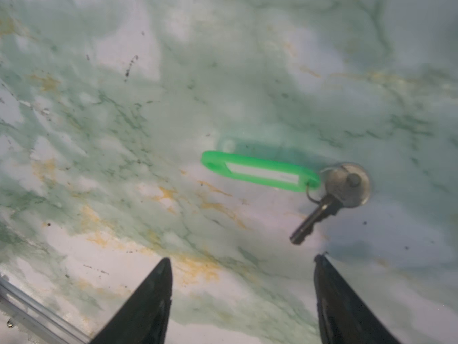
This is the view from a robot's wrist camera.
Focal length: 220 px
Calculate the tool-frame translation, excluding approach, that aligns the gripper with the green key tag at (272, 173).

right by 0.5 inches / up by 1.4 inches

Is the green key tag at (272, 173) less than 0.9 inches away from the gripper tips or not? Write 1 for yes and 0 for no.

0

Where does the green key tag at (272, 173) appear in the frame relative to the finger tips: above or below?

above

